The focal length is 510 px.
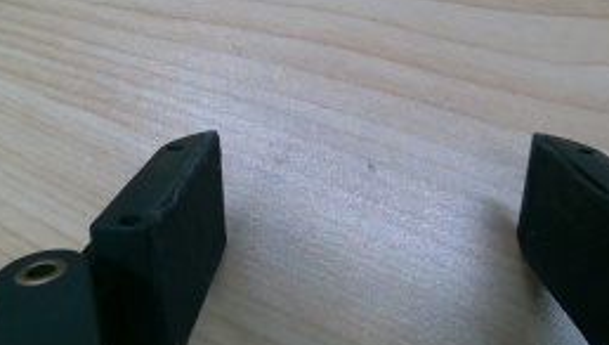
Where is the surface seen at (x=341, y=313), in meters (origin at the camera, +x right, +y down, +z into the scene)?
(0.007, 0.027, 0.099)

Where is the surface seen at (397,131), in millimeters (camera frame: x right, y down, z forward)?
(22, -10, 117)

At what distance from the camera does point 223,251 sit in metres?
0.104

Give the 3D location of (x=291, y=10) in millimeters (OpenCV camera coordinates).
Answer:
(-3, -43, 135)

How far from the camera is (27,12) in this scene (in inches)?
5.45

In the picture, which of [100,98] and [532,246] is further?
[100,98]

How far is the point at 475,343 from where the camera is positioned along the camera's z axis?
95 millimetres

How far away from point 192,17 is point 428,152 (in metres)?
0.071

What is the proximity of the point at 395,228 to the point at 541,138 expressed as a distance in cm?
3.4

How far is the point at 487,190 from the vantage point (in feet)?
0.358

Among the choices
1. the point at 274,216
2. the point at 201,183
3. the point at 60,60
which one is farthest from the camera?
the point at 60,60

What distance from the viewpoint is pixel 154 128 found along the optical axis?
120mm

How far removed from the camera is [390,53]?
0.416 feet

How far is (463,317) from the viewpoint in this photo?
0.320ft

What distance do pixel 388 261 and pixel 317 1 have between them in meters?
0.073

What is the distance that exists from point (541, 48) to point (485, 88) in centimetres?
2.1

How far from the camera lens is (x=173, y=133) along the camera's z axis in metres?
0.119

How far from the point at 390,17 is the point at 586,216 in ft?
0.256

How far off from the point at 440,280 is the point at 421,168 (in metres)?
0.025

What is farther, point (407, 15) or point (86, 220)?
point (407, 15)

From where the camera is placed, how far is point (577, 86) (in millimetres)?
120

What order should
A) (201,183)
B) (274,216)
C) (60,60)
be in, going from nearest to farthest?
(201,183), (274,216), (60,60)

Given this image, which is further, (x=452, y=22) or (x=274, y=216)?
(x=452, y=22)
